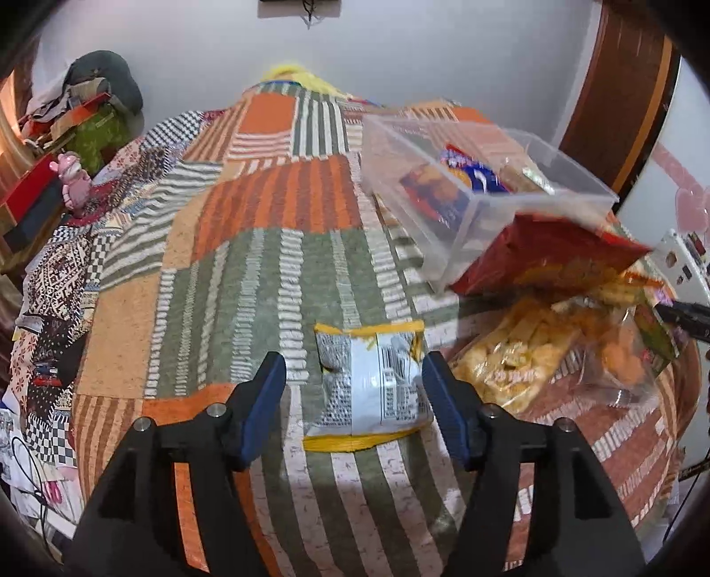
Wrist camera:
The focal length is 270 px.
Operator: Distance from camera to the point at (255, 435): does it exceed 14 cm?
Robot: No
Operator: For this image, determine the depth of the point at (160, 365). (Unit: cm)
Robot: Its depth is about 16.6 cm.
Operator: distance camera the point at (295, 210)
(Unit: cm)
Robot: 23.3 cm.
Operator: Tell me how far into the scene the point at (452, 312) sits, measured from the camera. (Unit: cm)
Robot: Maybe 17.1 cm.
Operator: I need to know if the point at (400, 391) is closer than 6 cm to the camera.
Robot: No
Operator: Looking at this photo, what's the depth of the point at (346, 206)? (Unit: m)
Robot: Close to 0.247 m.
